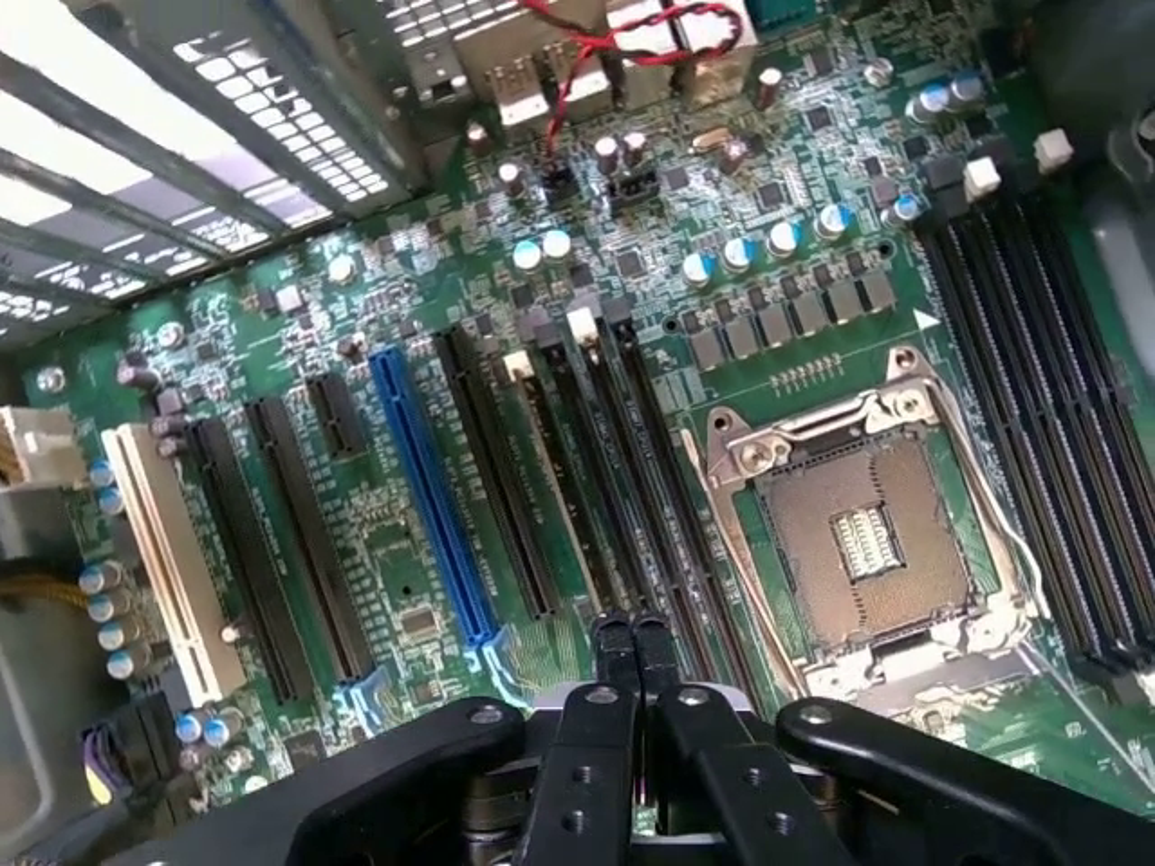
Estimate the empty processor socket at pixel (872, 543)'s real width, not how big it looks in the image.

To grasp the empty processor socket at pixel (872, 543), the gripper must open about 4.8 centimeters.

